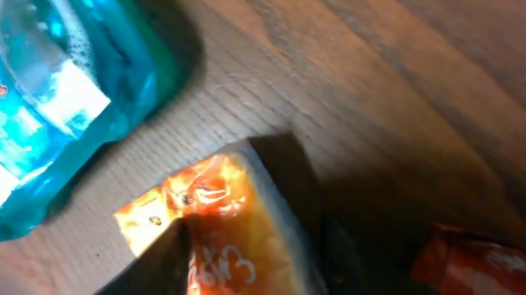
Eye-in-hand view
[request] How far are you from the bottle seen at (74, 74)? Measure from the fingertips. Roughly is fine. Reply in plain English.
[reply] Straight-line range from the fingertips to the bottle seen at (74, 74): 0.08 metres.
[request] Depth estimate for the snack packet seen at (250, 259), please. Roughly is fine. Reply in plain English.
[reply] Looking through the camera, the snack packet seen at (250, 259) is about 0.08 metres away.
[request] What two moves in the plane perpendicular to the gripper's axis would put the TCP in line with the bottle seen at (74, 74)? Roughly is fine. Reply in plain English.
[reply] The sideways and vertical offset from the gripper's axis to the bottle seen at (74, 74) is 0.05 metres to the left and 0.05 metres up.
